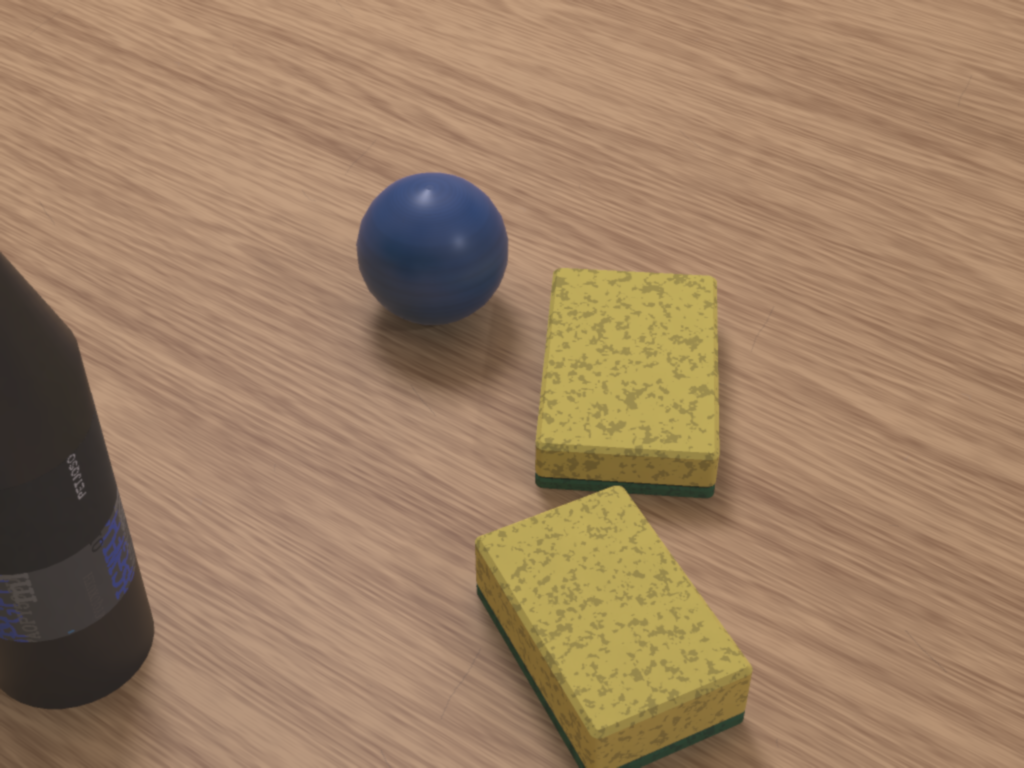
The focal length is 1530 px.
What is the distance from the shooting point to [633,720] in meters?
0.500

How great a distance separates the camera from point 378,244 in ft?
2.118

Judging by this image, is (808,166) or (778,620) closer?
(778,620)

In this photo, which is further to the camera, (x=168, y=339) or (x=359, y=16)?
(x=359, y=16)

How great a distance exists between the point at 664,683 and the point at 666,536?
9.7 cm

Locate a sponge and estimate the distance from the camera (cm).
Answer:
(630, 384), 62.1 cm

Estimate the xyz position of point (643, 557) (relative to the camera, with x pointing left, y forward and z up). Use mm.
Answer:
(-47, 548, -62)

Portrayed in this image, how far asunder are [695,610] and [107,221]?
0.368 meters

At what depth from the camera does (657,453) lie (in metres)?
0.595

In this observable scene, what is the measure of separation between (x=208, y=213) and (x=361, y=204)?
7.4 cm

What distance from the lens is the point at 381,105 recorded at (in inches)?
31.86

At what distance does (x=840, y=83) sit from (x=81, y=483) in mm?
501

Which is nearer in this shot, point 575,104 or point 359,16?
point 575,104

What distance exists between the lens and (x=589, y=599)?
21.04 inches

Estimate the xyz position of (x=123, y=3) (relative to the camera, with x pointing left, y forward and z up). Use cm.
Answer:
(22.5, 88.5, 22.0)

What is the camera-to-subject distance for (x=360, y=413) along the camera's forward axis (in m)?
0.646

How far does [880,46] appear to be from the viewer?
33.43 inches

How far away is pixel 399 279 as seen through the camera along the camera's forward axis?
64.4 cm
